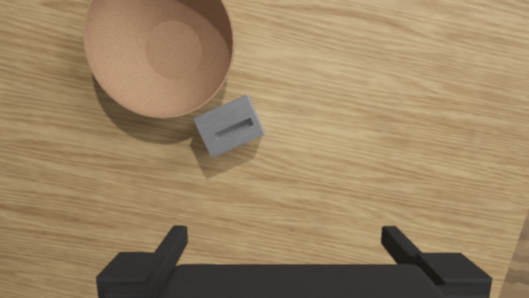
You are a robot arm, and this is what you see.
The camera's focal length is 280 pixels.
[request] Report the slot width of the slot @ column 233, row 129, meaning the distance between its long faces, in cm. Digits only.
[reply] 1.0
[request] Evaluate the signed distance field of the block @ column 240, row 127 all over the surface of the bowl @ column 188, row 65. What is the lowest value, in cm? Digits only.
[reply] 0.8
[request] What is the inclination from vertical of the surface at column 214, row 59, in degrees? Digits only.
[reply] 55
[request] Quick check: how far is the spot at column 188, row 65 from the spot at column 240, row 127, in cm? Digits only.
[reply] 11.5
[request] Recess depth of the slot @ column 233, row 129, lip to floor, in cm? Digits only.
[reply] 1.2
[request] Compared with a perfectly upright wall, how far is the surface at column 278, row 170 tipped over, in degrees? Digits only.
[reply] 90
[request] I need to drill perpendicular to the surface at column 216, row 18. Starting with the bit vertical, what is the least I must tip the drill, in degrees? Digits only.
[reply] 44
